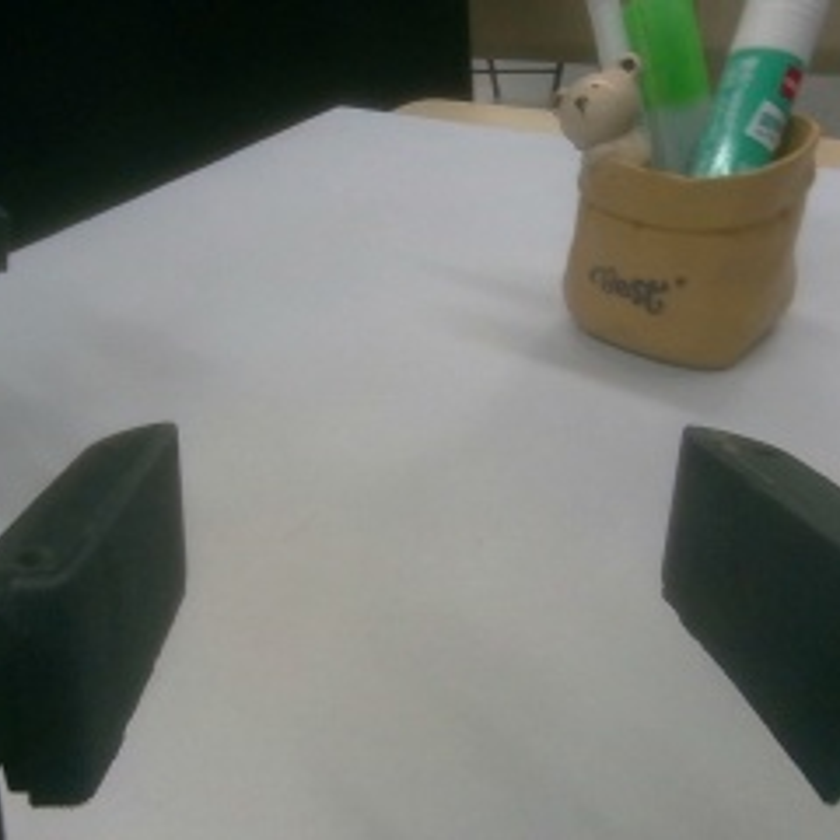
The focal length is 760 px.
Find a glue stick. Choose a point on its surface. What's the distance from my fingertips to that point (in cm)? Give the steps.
Where the fingertips would meet: pixel (415, 479), depth ≈ 11.2 cm
Glue stick: pixel (757, 96), depth ≈ 25.3 cm
Ahead = object depth - fingertip depth = 25.3 - 11.2 = 14.1 cm
Right of the fingertips ≈ 12.6 cm
Down from the fingertips ≈ -11.8 cm
Distance = sqrt(ahead^2 + right^2 + down^2) = sqrt(14.1^2 + 12.6^2 + (-11.8)^2) = 22.3 cm
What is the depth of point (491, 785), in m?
0.18
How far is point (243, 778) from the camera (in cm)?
19.2
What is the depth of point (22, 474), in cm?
31.3
